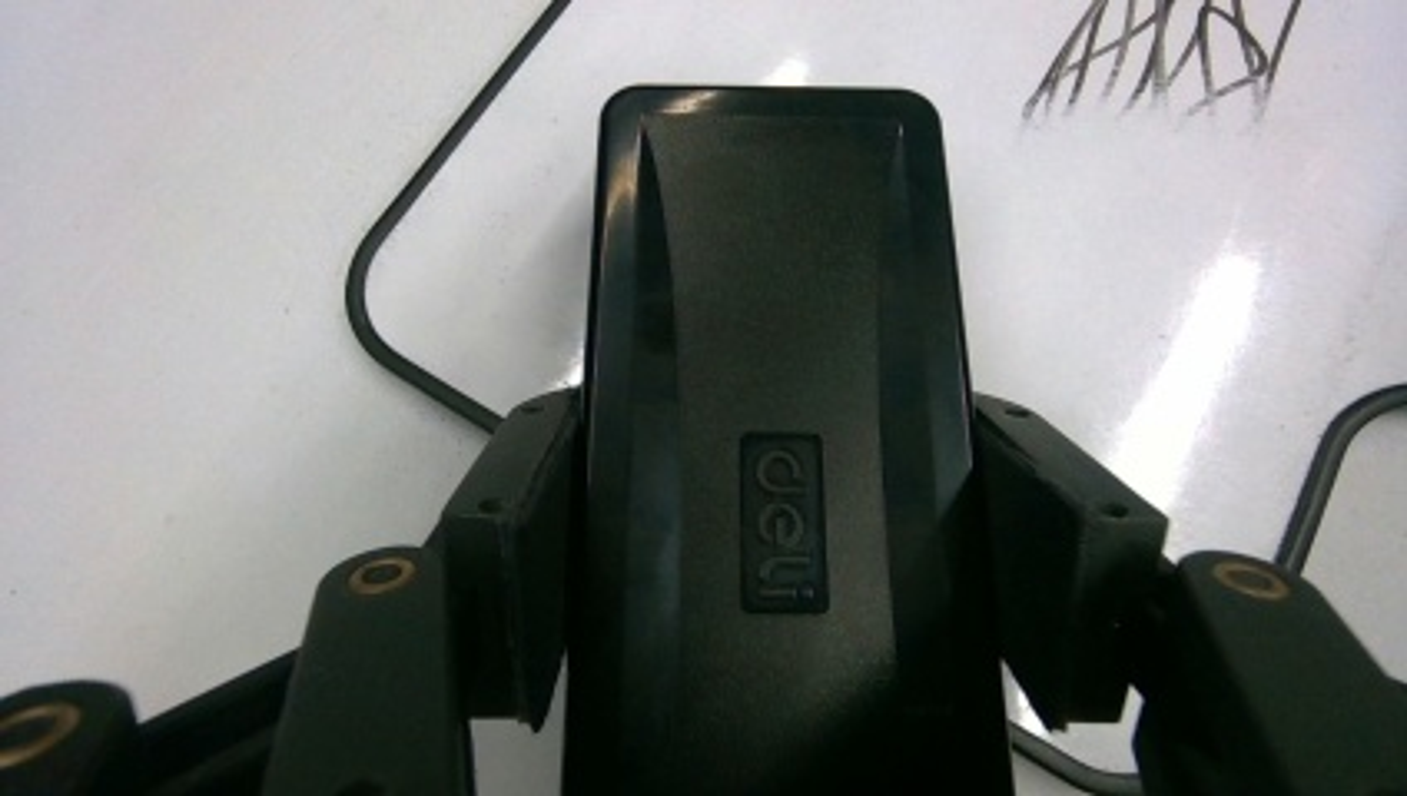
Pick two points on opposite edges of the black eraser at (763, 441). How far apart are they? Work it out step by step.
True size ≈ 4.2 cm
Endpoints: (589, 441), (970, 441)
Size in the image = 970 − 589 = 381 px
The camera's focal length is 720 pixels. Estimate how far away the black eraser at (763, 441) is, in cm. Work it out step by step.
Depth = focal length × true size ÷ size in the image = 720 × 4.2 ÷ 381 = 7.9 cm
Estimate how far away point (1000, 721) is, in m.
0.07
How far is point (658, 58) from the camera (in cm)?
14.3
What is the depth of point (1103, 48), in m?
0.14
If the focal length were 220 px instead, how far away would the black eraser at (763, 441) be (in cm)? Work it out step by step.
Depth = focal length × true size ÷ size in the image = 220 × 4.2 ÷ 381 = 2.4 cm
